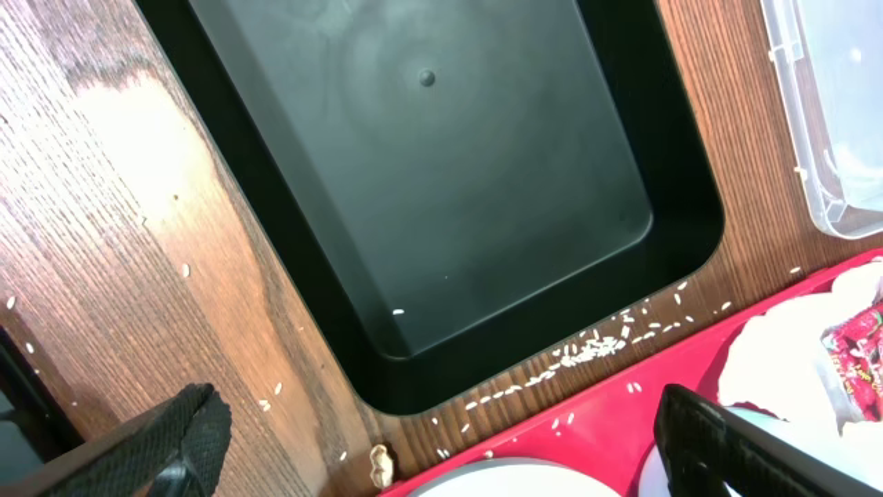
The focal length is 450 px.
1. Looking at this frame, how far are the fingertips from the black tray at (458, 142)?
6.0 inches
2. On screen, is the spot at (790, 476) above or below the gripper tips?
below
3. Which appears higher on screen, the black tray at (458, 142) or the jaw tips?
the black tray at (458, 142)
